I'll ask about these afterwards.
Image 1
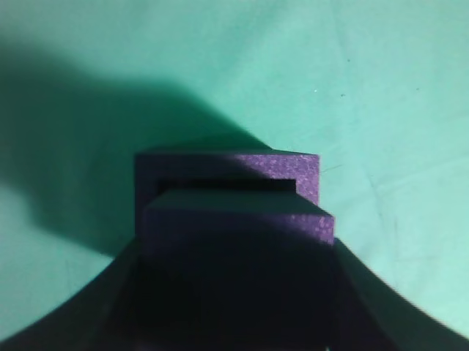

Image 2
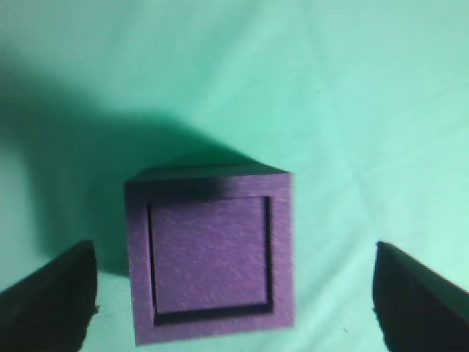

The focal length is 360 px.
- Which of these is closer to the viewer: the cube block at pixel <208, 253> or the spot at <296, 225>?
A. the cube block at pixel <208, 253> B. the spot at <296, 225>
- A
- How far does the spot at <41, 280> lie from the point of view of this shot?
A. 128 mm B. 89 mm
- B
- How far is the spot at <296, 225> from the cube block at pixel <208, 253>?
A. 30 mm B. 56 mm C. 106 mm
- C
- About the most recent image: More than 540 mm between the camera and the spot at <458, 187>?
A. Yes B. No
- B
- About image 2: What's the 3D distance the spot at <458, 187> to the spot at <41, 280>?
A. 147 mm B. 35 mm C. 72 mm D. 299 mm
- D
